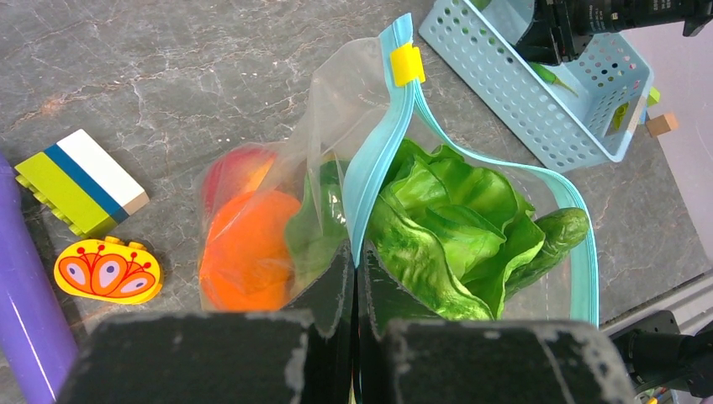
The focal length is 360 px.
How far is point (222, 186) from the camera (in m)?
0.315
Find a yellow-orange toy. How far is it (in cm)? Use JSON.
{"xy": [108, 271], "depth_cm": 24.9}
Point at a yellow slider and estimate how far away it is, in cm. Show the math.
Pixel: (407, 64)
Edge pixels: (403, 45), (410, 82)
Apparent size = sqrt((410 - 403)^2 + (82 - 45)^2) = 38 px
Real size: about 1.3 cm
Depth = focal length * real size / apparent size = 360 * 1.3 / 38 = 12.3 cm
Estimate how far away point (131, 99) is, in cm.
31.3
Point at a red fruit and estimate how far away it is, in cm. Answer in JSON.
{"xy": [235, 168], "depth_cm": 31.9}
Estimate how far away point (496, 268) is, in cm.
16.4
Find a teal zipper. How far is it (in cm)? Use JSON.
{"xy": [378, 160], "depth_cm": 13.1}
